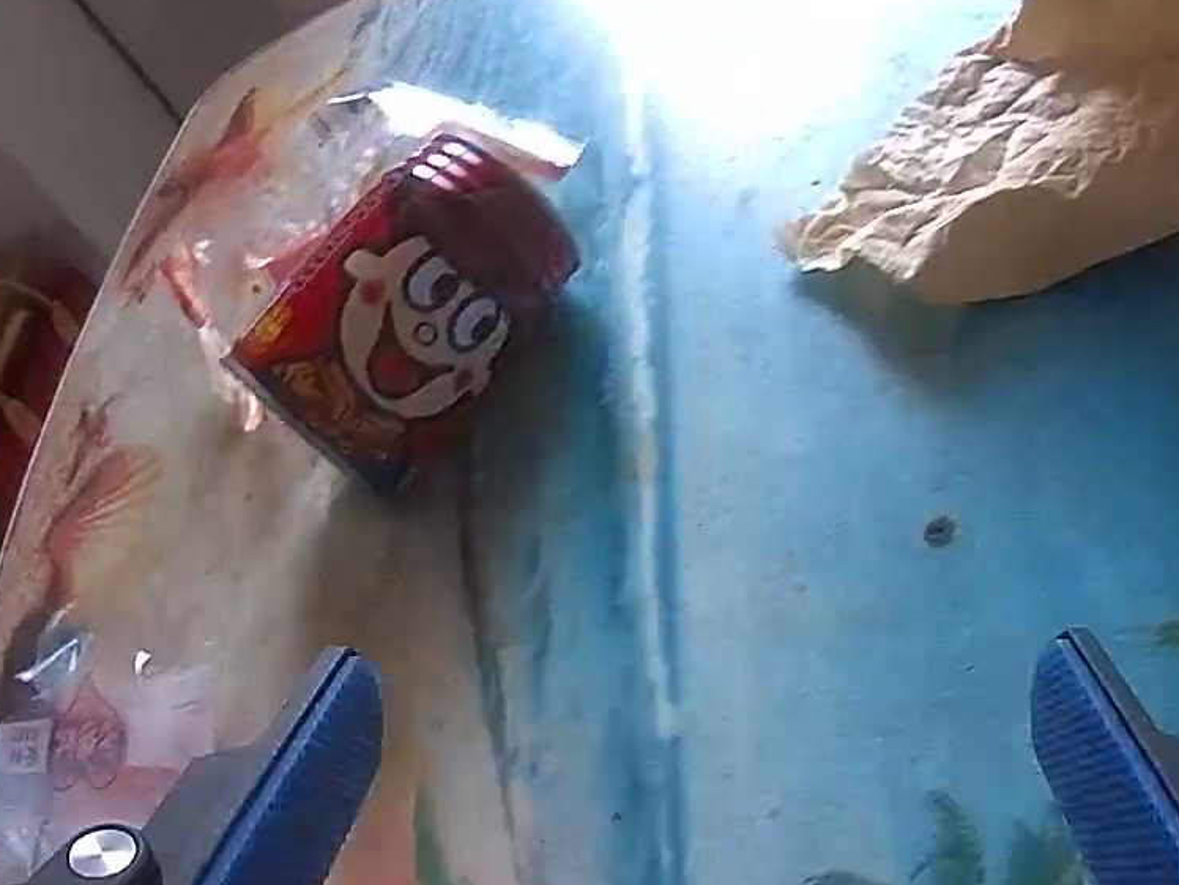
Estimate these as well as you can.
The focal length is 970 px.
Say someone nudges the red can at (390, 325) straight away from the middle of the picture. Would it slide left or right?
Left.
If the hand sits mid-frame, which side of it, left or right, has more room to spare because of the red can at (390, 325)?
Right.
